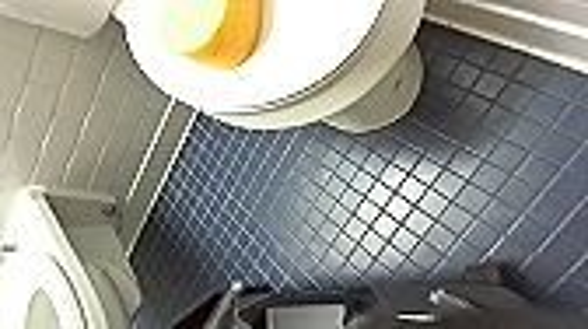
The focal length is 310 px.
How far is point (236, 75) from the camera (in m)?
0.39
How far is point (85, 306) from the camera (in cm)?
66.9
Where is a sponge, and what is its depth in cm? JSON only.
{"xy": [208, 26], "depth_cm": 32.9}
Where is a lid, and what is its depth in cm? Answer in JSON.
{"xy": [316, 29], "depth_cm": 33.2}
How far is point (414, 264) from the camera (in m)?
0.68
